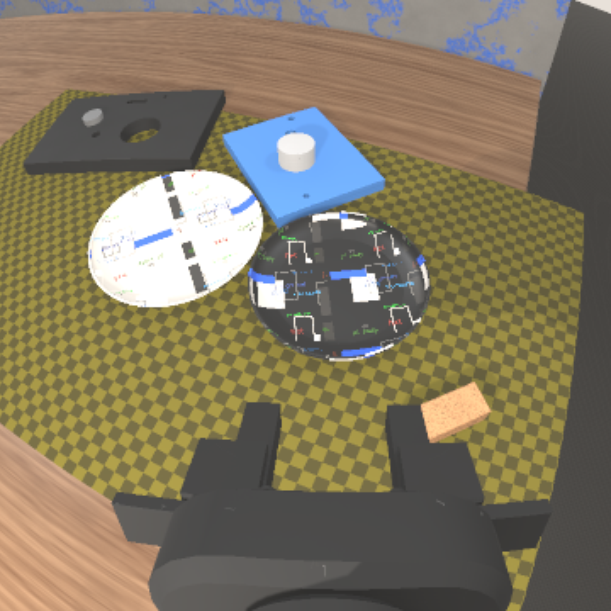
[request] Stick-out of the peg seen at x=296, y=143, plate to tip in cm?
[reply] 2.0
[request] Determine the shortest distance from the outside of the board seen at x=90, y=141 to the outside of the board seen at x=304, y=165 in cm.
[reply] 2.1
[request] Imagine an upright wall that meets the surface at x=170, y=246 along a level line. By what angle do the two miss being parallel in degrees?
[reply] 90
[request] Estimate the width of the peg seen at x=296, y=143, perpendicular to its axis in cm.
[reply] 3.4
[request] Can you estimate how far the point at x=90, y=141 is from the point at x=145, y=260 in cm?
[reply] 19.3
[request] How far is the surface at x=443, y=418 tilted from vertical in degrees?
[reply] 90
